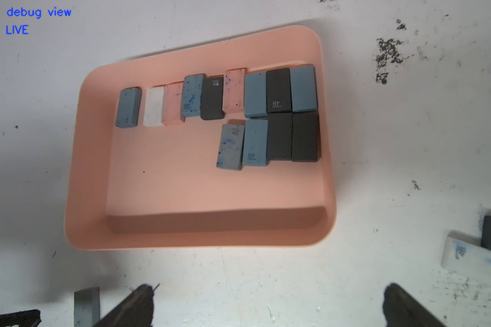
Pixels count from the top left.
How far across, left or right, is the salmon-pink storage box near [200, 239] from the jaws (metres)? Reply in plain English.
0.066 m left to line up with the salmon-pink storage box near [200, 239].
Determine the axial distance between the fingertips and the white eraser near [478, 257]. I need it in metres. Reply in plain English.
0.073 m in the pointing direction.
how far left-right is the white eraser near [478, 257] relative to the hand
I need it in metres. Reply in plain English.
Probably 0.165 m right.
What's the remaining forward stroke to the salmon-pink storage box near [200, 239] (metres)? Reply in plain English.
0.106 m along the approach axis.
